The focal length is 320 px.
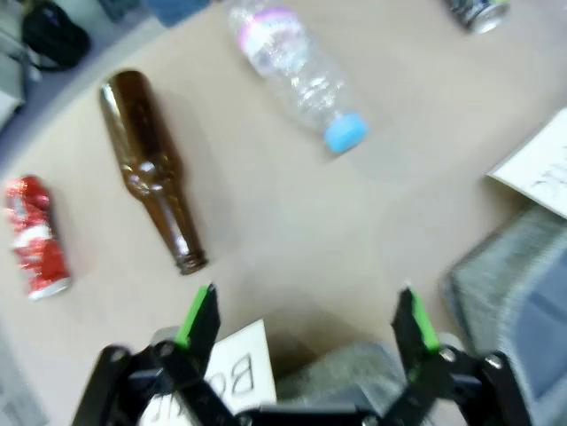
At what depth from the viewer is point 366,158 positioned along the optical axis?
0.262 metres

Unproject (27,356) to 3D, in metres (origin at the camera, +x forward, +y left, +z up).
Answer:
(0.296, 0.335, -0.182)

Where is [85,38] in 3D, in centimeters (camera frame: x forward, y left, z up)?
(125.3, 102.4, 92.6)

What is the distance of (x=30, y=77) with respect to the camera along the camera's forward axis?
1343 millimetres

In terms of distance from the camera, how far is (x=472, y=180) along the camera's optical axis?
0.249 m

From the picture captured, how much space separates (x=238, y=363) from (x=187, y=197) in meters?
0.149

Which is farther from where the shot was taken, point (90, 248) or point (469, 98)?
point (90, 248)

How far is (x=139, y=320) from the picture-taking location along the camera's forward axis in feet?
0.912

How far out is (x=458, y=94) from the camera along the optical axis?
10.02 inches

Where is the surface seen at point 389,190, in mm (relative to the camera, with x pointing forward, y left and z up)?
(258, -88, 23)

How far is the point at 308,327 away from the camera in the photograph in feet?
0.848

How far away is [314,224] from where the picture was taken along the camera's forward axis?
264 millimetres

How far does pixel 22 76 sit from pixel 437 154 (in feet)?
7.044

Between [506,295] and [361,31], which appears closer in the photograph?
[506,295]

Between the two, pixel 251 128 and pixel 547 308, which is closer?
pixel 547 308

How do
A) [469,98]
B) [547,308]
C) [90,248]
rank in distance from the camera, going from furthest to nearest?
[90,248]
[469,98]
[547,308]

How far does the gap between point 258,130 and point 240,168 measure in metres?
0.037

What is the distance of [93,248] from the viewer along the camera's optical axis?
290 millimetres

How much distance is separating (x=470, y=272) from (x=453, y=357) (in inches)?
5.87

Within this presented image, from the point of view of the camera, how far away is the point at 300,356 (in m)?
0.257

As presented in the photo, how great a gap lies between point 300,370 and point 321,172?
167 mm

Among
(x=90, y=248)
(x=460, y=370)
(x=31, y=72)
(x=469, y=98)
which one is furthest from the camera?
(x=31, y=72)

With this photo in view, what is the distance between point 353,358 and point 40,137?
1.392 ft
